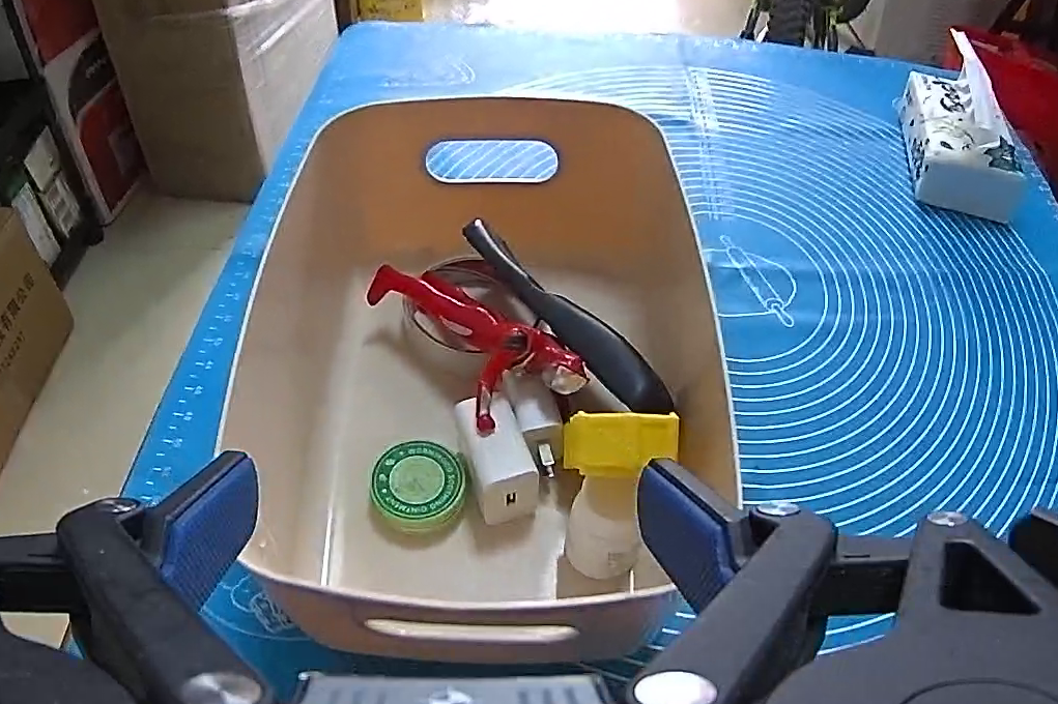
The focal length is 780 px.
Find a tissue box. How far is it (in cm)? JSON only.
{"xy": [960, 147], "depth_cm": 50.7}
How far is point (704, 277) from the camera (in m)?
0.34
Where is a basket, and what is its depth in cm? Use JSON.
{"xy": [333, 376], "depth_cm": 44.6}
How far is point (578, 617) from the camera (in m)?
0.25
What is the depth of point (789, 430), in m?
0.41
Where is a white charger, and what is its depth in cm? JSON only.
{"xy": [499, 460], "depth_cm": 35.9}
